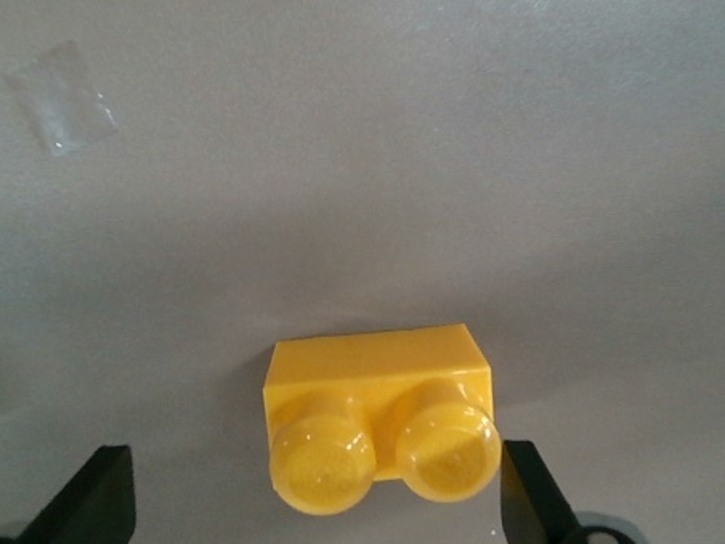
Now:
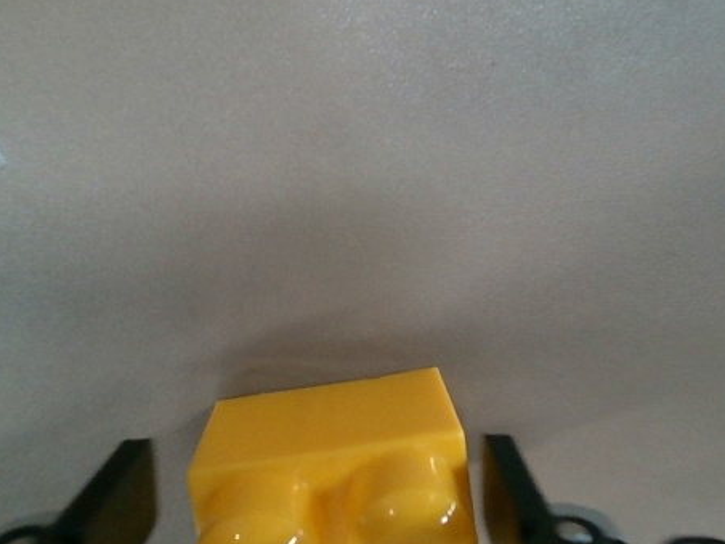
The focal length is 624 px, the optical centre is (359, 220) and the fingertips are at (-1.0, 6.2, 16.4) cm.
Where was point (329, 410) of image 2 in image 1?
[375, 349]
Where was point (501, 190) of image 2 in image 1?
[526, 177]
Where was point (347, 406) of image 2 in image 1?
[390, 348]
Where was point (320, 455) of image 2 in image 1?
[371, 379]
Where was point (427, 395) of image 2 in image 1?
[457, 342]
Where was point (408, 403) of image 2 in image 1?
[441, 347]
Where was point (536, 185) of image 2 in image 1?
[556, 174]
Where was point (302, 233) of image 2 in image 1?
[358, 203]
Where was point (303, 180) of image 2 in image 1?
[363, 158]
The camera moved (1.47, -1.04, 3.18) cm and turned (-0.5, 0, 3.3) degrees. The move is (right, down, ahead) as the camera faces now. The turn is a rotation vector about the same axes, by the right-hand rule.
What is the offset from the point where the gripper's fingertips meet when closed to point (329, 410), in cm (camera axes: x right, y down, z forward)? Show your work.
Same point in image 1: (375, 349)
Lens distortion: small
With the camera's turn undone = (375, 349) rotated by (0.5, 0, -3.3) degrees = (382, 342)
Parallax in y = 342 - 410 = -68 px
Pixels from centre = 342 - 220 = 122 px
Depth = (focal length * move down - pixels from centre * move ahead) / parallax = (624 * (-1.04) - 122 * 3.18) / (-68) = (-648.96 - 387.96) / (-68) = -1036.92 / (-68) = 15.2 cm
Right of the camera = (x - centre x) * depth / focal length = (329 - 359) * 15.2 / 624 = -0.7 cm
Down from the camera = (y - centre y) * depth / focal length = (410 - 220) * 15.2 / 624 = 4.6 cm
Offset = (right, down, depth) - fingertips = (-0.7, 4.6, 15.2) - (-1.0, 6.2, 16.4) = (0.3, -1.6, -1.2) cm
Between the fingers? maybe
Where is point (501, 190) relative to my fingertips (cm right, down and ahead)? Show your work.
Same point in image 1: (526, 177)
Lens distortion: small
With the camera's turn undone = (526, 177) rotated by (0.5, 0, -3.3) degrees = (523, 162)
Parallax in y = 162 - 190 = -28 px
Pixels from centre = 162 - 220 = -58 px
Depth = (focal length * move down - pixels from centre * move ahead) / parallax = (624 * (-1.04) - (-58) * 3.18) / (-28) = (-648.96 - (-184.44)) / (-28) = -464.52 / (-28) = 16.6 cm
Right of the camera = (x - centre x) * depth / focal length = (501 - 359) * 16.6 / 624 = 3.8 cm
Down from the camera = (y - centre y) * depth / focal length = (190 - 220) * 16.6 / 624 = -0.8 cm
Offset = (right, down, depth) - fingertips = (3.8, -0.8, 16.6) - (-1.0, 6.2, 16.4) = (4.8, -7.0, 0.2) cm
Between the fingers? no
